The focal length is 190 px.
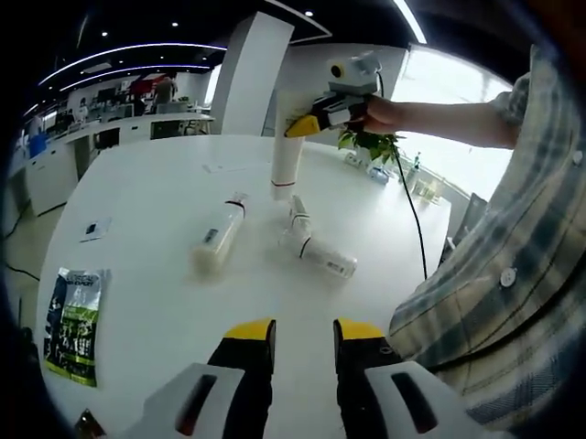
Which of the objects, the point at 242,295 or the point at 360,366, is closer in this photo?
the point at 360,366

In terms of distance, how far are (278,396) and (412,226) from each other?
1.892 ft

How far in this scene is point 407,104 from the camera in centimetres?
24.0

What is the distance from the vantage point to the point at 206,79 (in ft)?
12.899

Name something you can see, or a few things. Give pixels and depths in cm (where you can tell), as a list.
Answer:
- green packet (70, 310)
- small card (94, 229)
- smaller white tube (316, 253): 27.6 cm
- cream bottle (215, 241): 21.5 cm
- white table (155, 183): 35.5 cm

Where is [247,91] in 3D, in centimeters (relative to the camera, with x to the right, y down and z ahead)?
(-72.9, -189.2, 204.7)

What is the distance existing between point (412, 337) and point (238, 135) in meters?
1.187

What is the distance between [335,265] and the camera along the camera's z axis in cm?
26.8

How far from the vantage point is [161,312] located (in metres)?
0.153

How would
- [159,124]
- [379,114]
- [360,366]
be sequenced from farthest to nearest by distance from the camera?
[159,124], [379,114], [360,366]

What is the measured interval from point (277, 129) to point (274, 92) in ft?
11.698

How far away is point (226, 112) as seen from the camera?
81.71 inches

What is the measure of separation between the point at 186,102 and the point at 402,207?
3.871 m

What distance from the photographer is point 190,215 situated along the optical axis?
0.299 m

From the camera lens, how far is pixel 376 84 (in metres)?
0.224

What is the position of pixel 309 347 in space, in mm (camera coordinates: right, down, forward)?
(8, 122, 176)

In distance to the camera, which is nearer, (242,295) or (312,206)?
(242,295)

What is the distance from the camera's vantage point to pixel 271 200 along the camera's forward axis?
41.7cm
